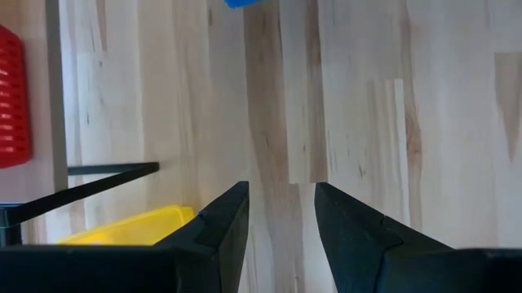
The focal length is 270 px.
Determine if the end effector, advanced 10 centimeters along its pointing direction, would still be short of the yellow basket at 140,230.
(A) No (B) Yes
B
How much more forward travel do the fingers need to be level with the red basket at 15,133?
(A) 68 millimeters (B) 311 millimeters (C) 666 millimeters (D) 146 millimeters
A
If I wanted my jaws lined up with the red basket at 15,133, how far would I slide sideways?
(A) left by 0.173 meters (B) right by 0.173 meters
A
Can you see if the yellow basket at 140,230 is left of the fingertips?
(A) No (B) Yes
B
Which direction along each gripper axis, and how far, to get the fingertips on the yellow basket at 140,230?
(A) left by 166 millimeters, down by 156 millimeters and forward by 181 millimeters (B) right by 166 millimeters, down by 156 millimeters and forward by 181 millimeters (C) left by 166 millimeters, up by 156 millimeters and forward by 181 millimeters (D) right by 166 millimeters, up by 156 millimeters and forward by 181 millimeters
A
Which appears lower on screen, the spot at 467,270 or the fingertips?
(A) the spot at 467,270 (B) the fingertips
A
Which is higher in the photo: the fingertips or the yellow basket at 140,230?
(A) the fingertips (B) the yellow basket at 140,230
A
